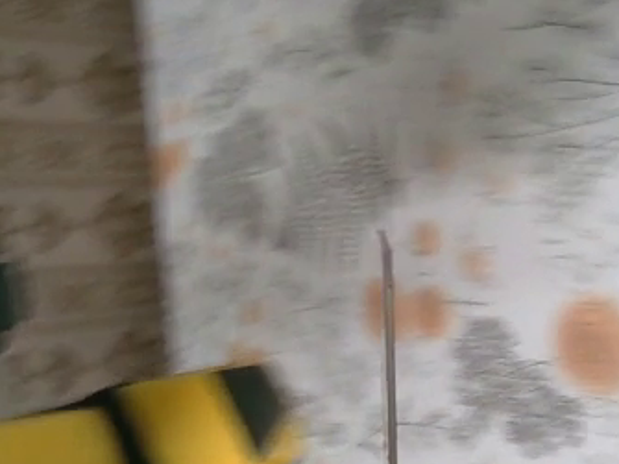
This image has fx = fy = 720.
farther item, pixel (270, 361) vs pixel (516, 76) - pixel (270, 361)
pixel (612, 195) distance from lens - 27.9 cm
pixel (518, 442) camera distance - 32.7 cm
